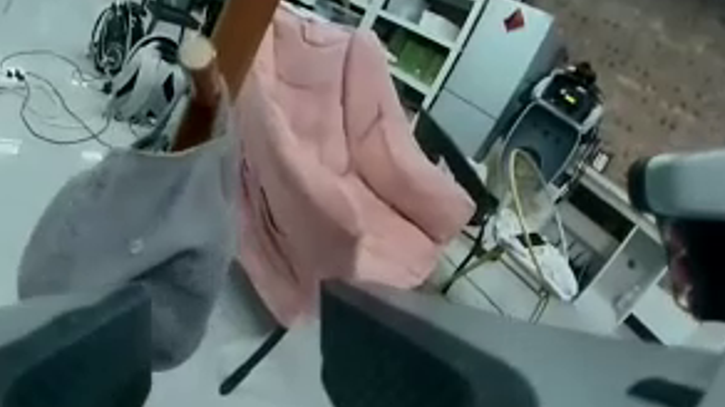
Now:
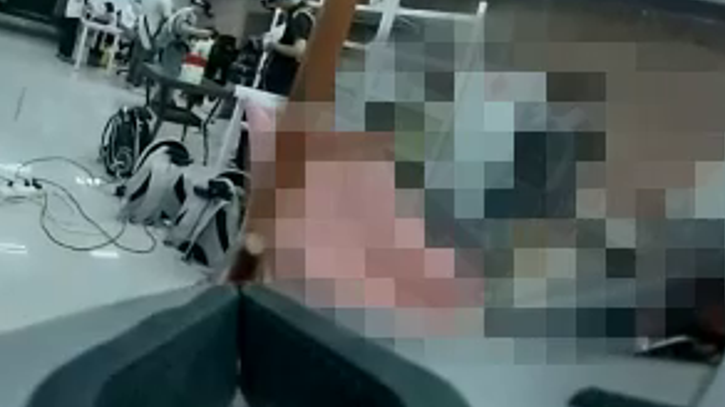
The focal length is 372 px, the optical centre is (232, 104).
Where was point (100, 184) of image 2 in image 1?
[89, 82]
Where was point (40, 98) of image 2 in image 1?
out of view
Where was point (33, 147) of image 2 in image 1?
[20, 41]
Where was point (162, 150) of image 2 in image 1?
[153, 45]
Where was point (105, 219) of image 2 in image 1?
[89, 115]
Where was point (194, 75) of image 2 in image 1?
out of view
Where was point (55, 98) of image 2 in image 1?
out of view
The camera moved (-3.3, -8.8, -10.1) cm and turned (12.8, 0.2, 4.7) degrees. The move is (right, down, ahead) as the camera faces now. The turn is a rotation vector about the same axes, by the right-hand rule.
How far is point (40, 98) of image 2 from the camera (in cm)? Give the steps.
Match in image 1: out of view, so can't triangulate
Depth by eye: about 308.3 cm
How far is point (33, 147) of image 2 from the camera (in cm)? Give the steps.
Match in image 1: (20, 41)
Lens distortion: too large to triangulate
Depth by eye: about 212.1 cm
